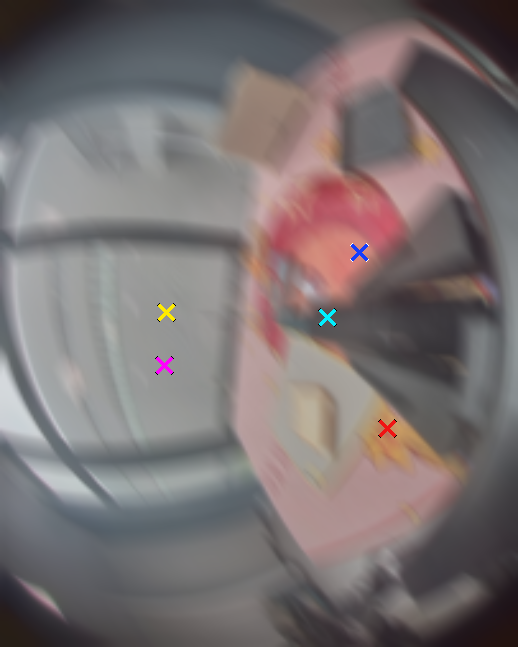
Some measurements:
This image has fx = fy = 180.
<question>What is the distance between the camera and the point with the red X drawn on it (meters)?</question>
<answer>It's about 0.150m away.</answer>
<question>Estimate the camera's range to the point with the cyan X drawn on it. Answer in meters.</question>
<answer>Its depth is about 0.076m.</answer>
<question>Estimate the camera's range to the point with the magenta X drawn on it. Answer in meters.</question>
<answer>It's about 0.910m away.</answer>
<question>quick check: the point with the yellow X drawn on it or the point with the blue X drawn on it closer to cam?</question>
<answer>the point with the blue X drawn on it</answer>
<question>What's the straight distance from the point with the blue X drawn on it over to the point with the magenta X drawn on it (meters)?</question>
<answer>Approximately 1.032m.</answer>
